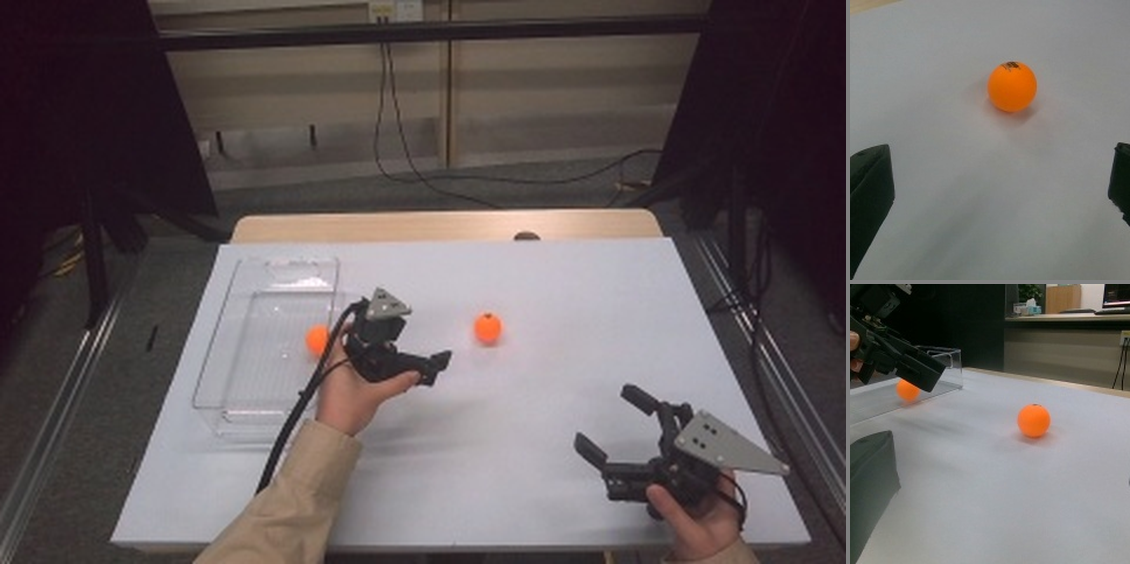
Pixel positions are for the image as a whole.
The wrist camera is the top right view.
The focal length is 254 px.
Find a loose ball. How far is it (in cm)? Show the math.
Location: (1012, 86)
Edges: (1012, 62), (1012, 112)
Span in the image = 112 - 62 = 50 px
Real span ≈ 3.9 cm
Distance from the camera = focal length × real span / span in the image = 254 × 3.9 / 50 = 19.8 cm
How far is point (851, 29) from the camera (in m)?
0.27
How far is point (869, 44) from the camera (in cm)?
25.3
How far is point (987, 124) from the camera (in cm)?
20.9
